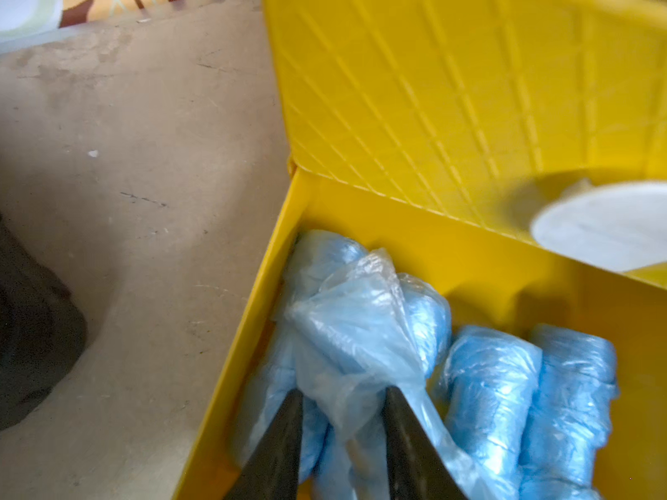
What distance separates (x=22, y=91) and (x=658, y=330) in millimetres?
394

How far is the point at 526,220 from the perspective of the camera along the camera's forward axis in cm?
8.6

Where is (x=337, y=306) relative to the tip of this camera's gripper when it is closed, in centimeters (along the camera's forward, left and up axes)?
(1.0, 0.3, 2.9)

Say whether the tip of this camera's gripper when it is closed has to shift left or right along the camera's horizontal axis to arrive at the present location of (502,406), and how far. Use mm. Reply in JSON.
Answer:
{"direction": "right", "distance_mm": 73}

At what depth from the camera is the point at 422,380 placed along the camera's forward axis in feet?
0.328

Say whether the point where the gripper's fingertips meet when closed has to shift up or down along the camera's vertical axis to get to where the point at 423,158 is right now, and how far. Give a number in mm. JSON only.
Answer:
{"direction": "up", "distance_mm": 73}

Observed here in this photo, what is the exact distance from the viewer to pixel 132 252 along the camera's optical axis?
17.3cm

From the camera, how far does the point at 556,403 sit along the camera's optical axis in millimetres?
129

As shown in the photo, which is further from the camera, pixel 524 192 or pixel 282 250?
pixel 282 250

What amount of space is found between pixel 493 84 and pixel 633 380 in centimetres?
16.1

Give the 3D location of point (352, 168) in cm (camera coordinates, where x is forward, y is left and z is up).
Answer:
(9.2, -0.6, 2.5)

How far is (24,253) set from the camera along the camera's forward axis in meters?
0.150

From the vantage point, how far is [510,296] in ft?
0.558

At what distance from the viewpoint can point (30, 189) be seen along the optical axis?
0.180 metres

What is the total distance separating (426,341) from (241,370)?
8.1cm

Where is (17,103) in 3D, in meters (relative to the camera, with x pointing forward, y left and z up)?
(0.196, 0.211, 0.092)

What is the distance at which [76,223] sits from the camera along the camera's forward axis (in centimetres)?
17.6

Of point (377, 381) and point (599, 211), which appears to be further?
point (377, 381)

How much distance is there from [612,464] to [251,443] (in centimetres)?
16.6

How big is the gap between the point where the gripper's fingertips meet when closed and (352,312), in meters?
0.029

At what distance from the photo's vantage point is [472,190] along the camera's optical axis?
0.269 feet

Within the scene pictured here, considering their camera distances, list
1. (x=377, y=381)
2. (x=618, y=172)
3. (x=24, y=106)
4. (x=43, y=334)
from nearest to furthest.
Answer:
1. (x=618, y=172)
2. (x=377, y=381)
3. (x=43, y=334)
4. (x=24, y=106)

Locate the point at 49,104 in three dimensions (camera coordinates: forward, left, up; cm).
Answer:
(19.7, 19.2, 9.2)

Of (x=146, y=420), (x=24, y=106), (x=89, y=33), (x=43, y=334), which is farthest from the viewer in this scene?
(x=89, y=33)

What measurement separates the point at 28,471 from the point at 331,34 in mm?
221

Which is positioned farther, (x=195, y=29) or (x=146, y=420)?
(x=195, y=29)

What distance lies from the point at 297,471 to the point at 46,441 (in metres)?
0.146
